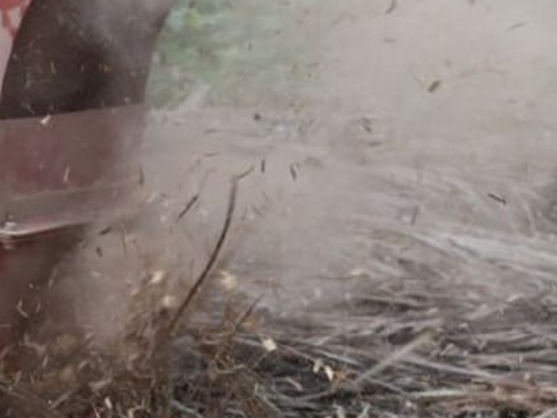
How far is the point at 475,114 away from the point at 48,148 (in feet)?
8.47

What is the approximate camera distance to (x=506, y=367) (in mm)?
12560

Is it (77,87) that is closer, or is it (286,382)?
(77,87)

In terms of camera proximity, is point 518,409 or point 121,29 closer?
point 121,29

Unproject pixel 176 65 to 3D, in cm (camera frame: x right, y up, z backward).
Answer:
(-51, 71, -1724)

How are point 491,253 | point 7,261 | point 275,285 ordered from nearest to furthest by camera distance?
point 7,261
point 275,285
point 491,253

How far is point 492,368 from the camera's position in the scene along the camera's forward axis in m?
12.6

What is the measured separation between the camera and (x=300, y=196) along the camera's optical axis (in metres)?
8.05

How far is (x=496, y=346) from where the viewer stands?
12.9 meters

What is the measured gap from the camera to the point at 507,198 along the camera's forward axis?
1532cm

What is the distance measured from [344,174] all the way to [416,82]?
33 cm

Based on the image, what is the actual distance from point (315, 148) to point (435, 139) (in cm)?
328

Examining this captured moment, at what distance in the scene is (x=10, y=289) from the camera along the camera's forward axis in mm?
6839

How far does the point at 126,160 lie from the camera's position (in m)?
7.45

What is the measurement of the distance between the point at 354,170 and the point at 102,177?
162 centimetres

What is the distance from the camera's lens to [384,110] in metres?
8.43

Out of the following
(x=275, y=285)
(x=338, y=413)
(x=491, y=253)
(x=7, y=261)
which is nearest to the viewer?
(x=7, y=261)

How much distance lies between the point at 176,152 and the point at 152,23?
54 centimetres

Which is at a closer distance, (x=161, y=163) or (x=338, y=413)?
(x=161, y=163)

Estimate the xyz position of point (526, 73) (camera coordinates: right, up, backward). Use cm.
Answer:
(63, 34, -873)

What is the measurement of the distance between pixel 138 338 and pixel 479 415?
4.96m

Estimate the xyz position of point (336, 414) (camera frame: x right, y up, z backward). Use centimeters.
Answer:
(20, -71, -1194)

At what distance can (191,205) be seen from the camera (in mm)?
7399
